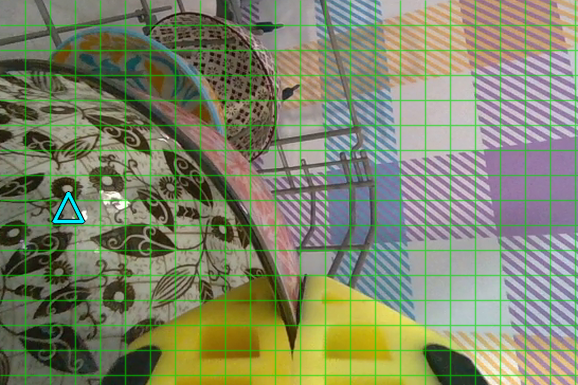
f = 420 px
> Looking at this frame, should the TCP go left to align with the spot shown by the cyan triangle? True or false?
True
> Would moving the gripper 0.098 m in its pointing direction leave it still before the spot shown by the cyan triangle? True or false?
False
